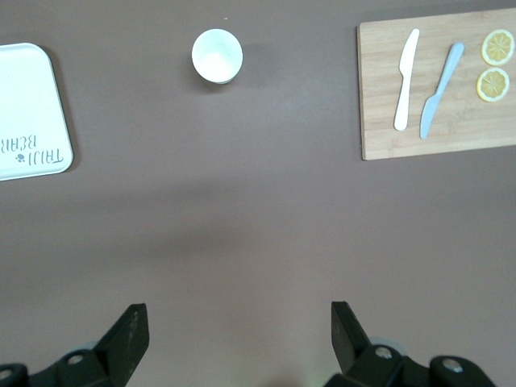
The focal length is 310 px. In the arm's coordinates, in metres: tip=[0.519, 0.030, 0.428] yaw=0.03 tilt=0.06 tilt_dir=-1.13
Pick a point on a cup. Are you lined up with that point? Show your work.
Cup: pixel (218, 56)
Where the gripper would land: (246, 188)
Gap right in the picture ≈ -0.042 m
Gap up in the picture ≈ 0.219 m
Picture right, in the arm's axes = (cos(yaw), sin(yaw)) = (cos(0.03), sin(0.03)) = (1.000, 0.030)
Picture up, in the arm's axes = (-sin(yaw), cos(yaw)) = (-0.030, 1.000)
Move = gap right × picture right + gap up × picture up = -0.042 × (1.000, 0.030) + 0.219 × (-0.030, 1.000) = (-0.049, 0.218) m
New position = tip + move = (0.519, 0.030) + (-0.049, 0.218) = (0.470, 0.248) m
Distance to move = √((-0.049)² + 0.218²) = 0.223 m
Lined up (within 0.02 m)? 0.223 ≥ 0.02, so no
